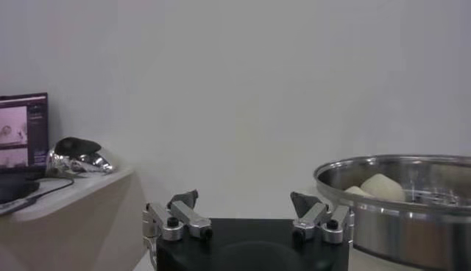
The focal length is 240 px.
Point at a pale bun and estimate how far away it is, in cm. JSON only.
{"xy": [383, 186], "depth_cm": 44.9}
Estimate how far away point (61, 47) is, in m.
0.797
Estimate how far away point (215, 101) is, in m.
0.746
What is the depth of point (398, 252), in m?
0.272
